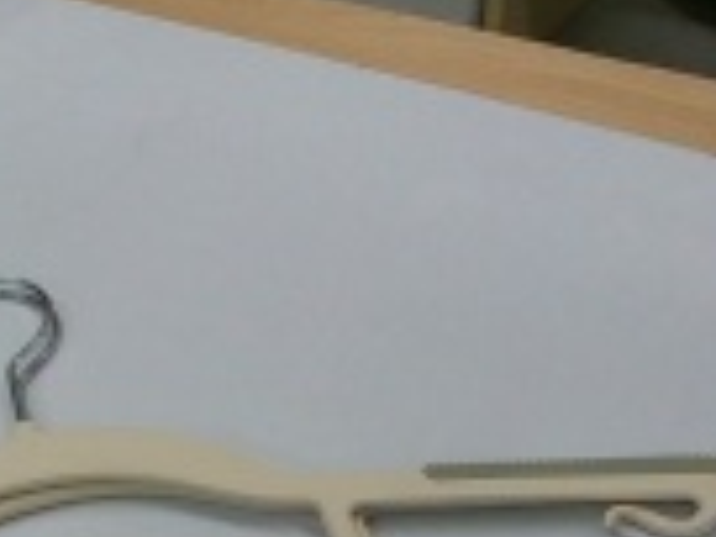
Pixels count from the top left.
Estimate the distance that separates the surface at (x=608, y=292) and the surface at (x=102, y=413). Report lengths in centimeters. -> 16.2 centimeters.
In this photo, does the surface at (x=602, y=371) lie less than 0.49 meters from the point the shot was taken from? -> Yes.
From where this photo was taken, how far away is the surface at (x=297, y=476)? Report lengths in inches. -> 12.0 inches.
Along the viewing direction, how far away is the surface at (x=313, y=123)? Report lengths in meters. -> 0.462 meters.
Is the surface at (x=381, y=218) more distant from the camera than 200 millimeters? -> Yes.
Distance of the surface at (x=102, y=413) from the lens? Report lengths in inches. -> 12.9 inches.
